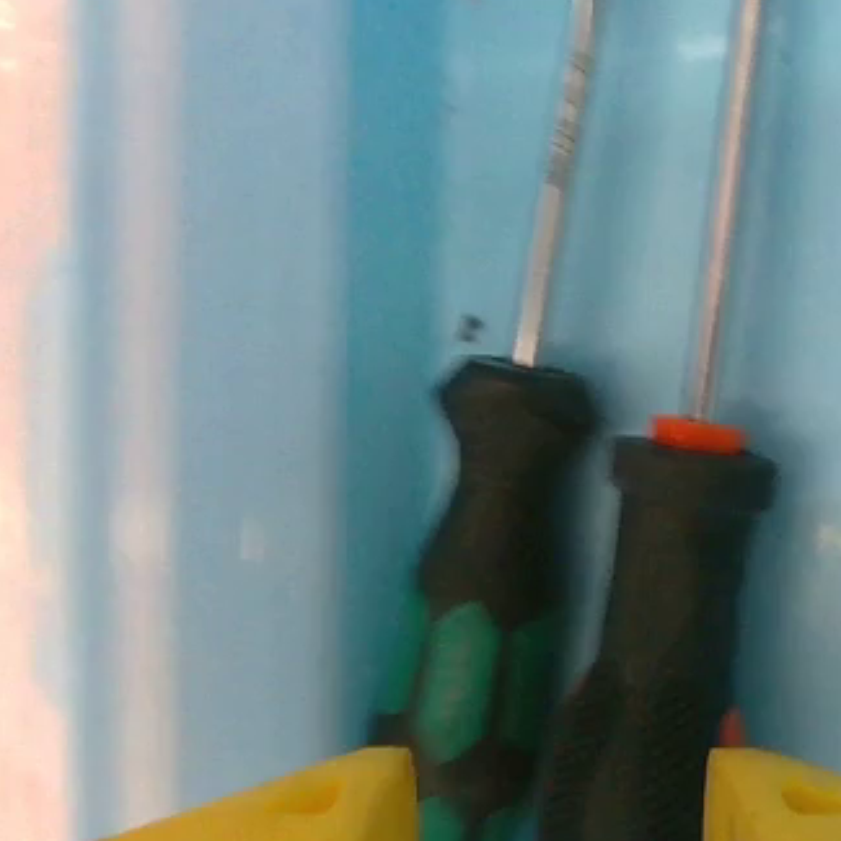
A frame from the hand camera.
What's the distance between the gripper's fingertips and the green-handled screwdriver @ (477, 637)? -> 6.6 cm
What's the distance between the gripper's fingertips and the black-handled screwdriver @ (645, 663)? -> 4.6 cm
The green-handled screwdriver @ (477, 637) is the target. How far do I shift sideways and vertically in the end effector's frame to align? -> 1.2 cm to the left and 2.7 cm down
